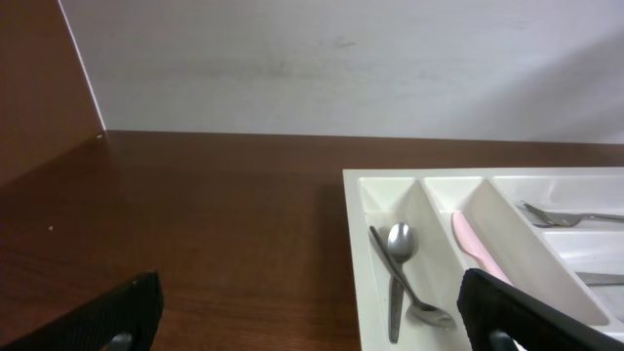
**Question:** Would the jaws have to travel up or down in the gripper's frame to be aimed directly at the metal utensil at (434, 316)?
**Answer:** In the tool frame, pointing straight at the metal utensil at (434, 316) requires the gripper to move down.

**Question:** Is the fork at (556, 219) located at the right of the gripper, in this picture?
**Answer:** yes

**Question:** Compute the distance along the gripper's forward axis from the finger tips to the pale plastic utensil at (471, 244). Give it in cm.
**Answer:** Estimated 21 cm.

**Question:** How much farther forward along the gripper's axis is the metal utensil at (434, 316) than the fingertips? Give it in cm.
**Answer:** 12 cm in the pointing direction.

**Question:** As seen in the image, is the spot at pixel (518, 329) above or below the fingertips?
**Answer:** In the image, the spot at pixel (518, 329) is below the fingertips.

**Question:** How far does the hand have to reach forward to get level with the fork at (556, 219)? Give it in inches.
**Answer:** 10 in along the approach axis.

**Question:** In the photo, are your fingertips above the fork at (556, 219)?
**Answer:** No.

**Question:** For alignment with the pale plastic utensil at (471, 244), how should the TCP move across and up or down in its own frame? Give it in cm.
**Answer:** It's 17 cm to the right and 15 cm down.

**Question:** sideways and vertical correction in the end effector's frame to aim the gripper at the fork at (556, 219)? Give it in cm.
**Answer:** To center the fork at (556, 219) on the tool axis, the gripper moves 29 cm to the right and 14 cm down.

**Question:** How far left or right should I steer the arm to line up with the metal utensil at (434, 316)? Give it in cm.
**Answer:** 11 cm to the right, more or less.

